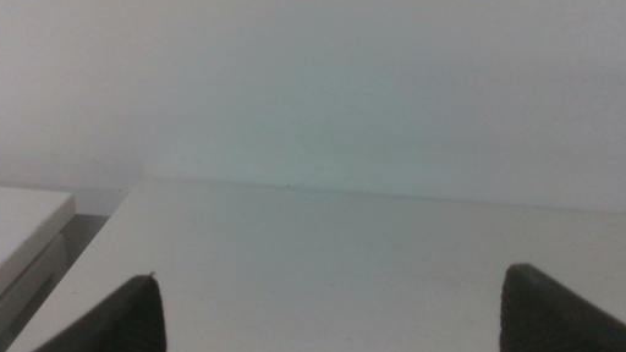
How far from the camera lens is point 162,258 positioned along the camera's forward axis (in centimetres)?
49.8

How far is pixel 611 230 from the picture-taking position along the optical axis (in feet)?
1.980

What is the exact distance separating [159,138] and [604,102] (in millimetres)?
491

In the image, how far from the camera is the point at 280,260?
19.87 inches

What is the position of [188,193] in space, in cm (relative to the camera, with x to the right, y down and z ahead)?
(-14.0, 2.0, 62.5)

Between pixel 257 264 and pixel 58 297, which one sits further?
pixel 257 264

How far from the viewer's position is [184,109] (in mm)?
618

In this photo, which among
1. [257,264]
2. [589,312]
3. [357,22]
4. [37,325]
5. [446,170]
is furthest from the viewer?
[446,170]

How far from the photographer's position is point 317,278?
48.3 cm

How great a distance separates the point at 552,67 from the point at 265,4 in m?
0.304

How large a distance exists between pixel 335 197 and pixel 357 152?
58 mm

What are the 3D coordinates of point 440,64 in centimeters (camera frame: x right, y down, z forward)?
(13.5, -11.8, 58.1)

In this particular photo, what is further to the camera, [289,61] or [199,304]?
[289,61]

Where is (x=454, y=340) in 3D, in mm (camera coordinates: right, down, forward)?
(106, 123, 415)

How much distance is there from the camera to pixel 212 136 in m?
0.630

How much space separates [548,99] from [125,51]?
456 mm

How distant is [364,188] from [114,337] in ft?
1.836

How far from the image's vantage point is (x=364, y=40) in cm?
57.4

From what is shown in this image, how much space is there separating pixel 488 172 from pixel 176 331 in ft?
1.291

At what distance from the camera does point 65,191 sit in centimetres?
66.9

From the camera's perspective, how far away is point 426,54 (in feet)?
1.893

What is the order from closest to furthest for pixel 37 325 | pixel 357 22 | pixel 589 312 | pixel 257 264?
1. pixel 589 312
2. pixel 37 325
3. pixel 257 264
4. pixel 357 22

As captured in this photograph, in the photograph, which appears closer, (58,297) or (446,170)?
(58,297)
